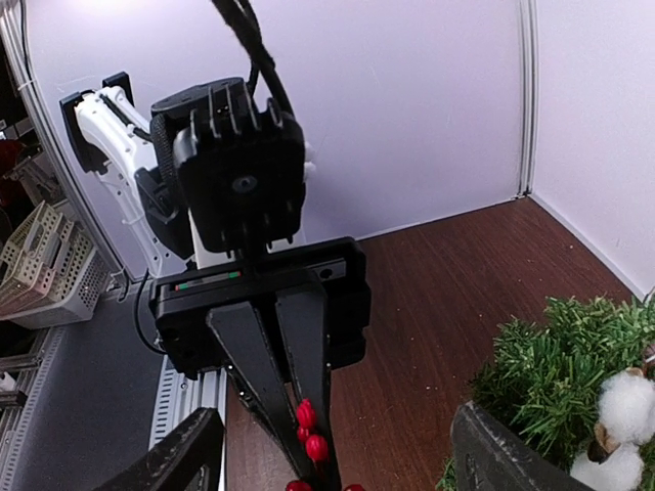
[request] Tell me the distance from the camera to pixel [409, 133]. Answer in a sentence.
[reply] The depth is 26.4 inches.
[request] What depth would a depth sensor at the camera report for pixel [582, 41]? Tell me briefly.
[reply] 17.4 inches or so.
[request] Depth estimate for pixel [556, 77], please. Answer in a sentence.
[reply] The camera is 21.7 inches from pixel [556, 77].
[request] In this picture, how far from the camera is pixel [364, 74]? Answer in a sentence.
[reply] Its depth is about 23.3 inches.
[request] Range to pixel [570, 207]? Tell me briefly.
[reply] 24.8 inches or so.
[request] What's the depth of pixel [403, 231] in this frame? Tell me briefly.
[reply] Roughly 28.3 inches from the viewpoint.
[request] Tell me how far into the scene pixel [511, 34] sits, measured from the camera. Tell me briefly.
[reply] About 22.6 inches from the camera.
[request] What's the 3D distance pixel [409, 133] to pixel [556, 77]? Tell me briefly.
[reply] Straight line: 13.5 inches.
